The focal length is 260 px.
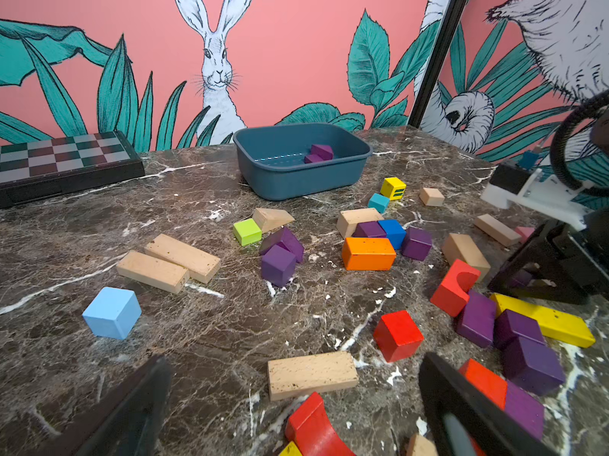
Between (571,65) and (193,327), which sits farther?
(571,65)

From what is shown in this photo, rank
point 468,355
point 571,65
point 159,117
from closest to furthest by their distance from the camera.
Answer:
point 468,355
point 159,117
point 571,65

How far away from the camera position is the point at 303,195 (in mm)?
445

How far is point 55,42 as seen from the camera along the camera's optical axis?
1.257 ft

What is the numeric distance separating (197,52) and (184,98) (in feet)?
0.29

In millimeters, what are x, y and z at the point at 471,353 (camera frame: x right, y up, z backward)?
(168, -119, -271)

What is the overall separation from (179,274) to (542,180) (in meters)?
0.40

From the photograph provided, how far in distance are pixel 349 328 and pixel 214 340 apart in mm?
135

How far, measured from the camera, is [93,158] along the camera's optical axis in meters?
0.39

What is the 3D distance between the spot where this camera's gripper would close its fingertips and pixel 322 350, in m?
0.16

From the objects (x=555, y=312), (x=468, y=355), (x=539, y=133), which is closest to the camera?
(x=468, y=355)

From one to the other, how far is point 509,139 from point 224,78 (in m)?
0.73

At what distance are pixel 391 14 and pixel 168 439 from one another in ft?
2.79

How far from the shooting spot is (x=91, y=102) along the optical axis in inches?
17.46

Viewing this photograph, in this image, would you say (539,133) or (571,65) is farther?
(539,133)

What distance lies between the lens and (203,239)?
0.34 metres

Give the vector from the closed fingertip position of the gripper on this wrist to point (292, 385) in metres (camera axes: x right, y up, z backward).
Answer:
(-0.006, -0.070, -0.112)

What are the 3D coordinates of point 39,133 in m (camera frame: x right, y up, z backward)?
(-0.473, 0.158, -0.429)

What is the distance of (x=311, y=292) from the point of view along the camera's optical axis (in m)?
0.30

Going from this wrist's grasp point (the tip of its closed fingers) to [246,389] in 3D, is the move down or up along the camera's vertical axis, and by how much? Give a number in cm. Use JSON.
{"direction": "down", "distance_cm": 7.7}

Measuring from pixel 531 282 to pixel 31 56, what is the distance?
0.76 metres

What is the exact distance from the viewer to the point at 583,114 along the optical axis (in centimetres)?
21.4

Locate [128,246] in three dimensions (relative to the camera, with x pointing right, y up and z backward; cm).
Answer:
(-22.0, -2.2, -30.8)

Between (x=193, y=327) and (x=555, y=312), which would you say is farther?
(x=555, y=312)

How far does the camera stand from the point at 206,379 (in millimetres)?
214

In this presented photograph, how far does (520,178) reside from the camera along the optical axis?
0.28m

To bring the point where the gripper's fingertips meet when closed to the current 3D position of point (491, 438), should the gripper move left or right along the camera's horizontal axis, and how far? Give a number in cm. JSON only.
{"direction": "right", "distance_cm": 5.0}
